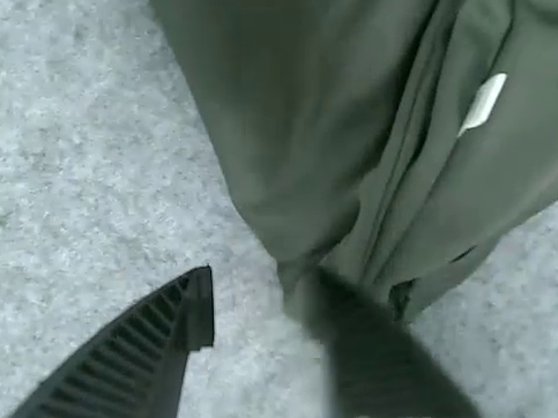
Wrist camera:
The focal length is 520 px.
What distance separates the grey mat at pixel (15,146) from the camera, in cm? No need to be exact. 20cm.
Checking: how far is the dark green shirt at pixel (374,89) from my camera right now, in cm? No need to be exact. 19cm.
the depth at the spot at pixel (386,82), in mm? 189mm.
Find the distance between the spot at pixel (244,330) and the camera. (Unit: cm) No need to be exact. 22cm.
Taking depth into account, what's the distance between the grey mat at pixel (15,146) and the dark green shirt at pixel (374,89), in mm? 138mm.
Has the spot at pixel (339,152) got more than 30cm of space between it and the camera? No.
